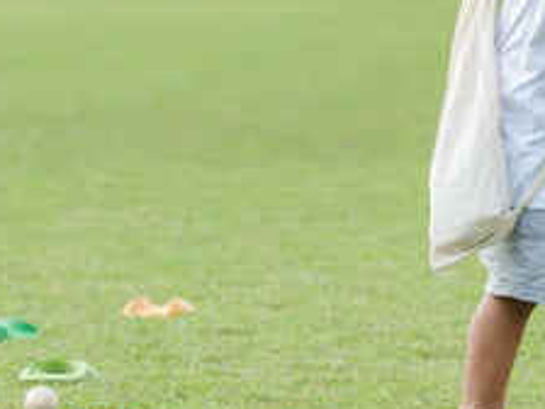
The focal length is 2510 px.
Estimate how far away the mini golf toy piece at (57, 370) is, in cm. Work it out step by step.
Endpoints: (19, 371), (96, 371)
Actual span ≈ 17.3 cm
Span in the image = 96 − 19 = 77 px
Distance = focal length × actual span ÷ span in the image = 2510 × 17.3 ÷ 77 = 563.9 cm
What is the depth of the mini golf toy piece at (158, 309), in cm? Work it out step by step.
Endpoints: (122, 308), (194, 308)
Actual span ≈ 18.7 cm
Span in the image = 194 − 122 = 72 px
Distance = focal length × actual span ÷ span in the image = 2510 × 18.7 ÷ 72 = 651.9 cm
